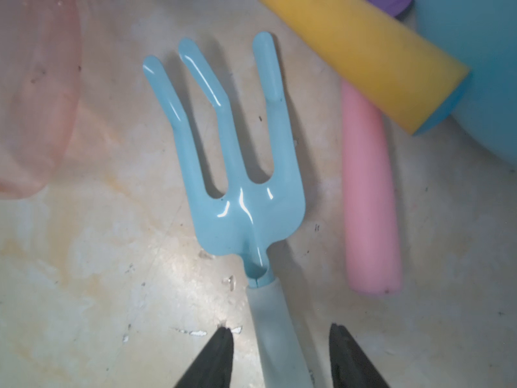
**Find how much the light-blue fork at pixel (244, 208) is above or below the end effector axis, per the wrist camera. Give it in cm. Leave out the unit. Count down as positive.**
-3.8

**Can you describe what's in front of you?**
A light-blue three-pronged fork lies on a stained, pale surface, with its handle between two dark fingertips at the bottom. To its right are a pink rod, a yellow piece with a blue end, and part of a rounded blue object, with a bit of purple at the top edge. Part of a translucent pink object shows on the left.

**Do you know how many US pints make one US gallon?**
Eight pints

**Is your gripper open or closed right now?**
Open, fingers apart

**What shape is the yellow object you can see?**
A cylinder

